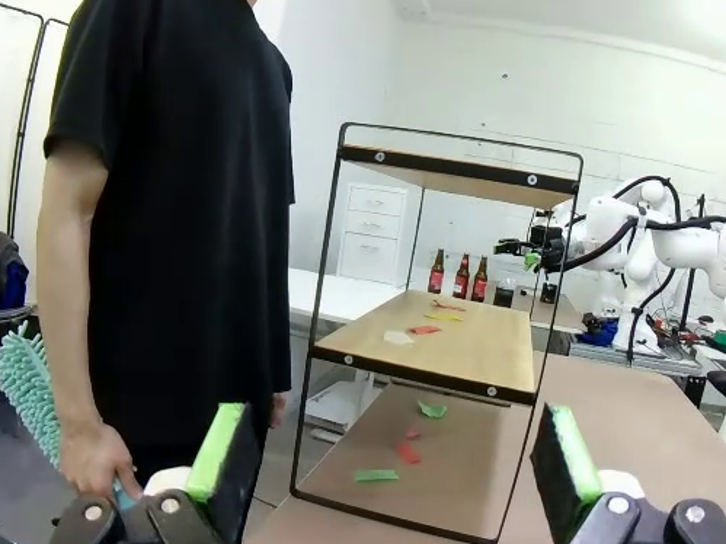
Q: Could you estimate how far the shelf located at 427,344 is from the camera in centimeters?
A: 52.2
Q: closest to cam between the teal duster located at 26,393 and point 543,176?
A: point 543,176
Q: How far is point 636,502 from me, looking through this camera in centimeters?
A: 9.4
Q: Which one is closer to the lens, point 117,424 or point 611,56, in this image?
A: point 117,424
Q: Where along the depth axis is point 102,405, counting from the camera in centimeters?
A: 59.8
